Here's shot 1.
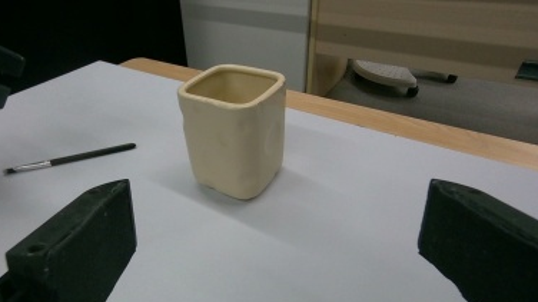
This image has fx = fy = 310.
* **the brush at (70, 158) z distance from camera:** 379 millimetres
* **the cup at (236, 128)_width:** 94 millimetres
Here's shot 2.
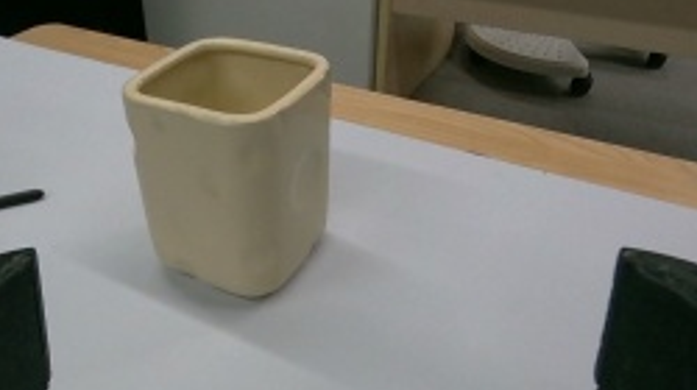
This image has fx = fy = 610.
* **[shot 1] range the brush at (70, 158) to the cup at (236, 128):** 244 millimetres
